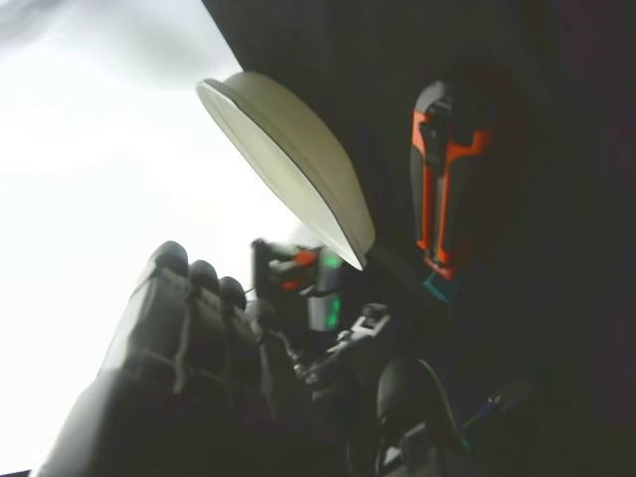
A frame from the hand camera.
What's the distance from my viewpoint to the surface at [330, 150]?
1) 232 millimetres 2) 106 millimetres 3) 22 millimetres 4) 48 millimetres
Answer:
1
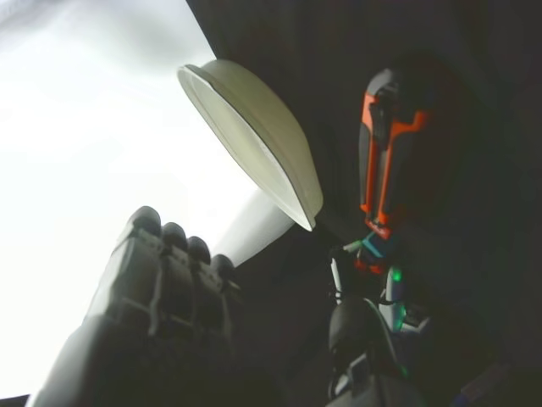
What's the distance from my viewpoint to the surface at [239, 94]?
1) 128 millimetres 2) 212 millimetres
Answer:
2
